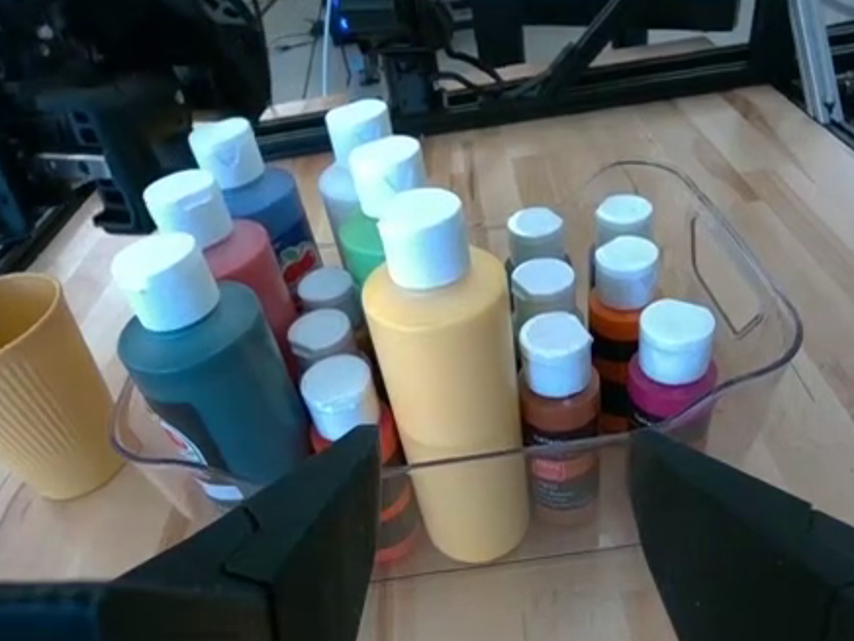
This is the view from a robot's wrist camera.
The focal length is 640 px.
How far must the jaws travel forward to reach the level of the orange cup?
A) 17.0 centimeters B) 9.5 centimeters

A) 17.0 centimeters

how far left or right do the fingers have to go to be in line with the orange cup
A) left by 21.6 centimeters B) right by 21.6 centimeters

A) left by 21.6 centimeters

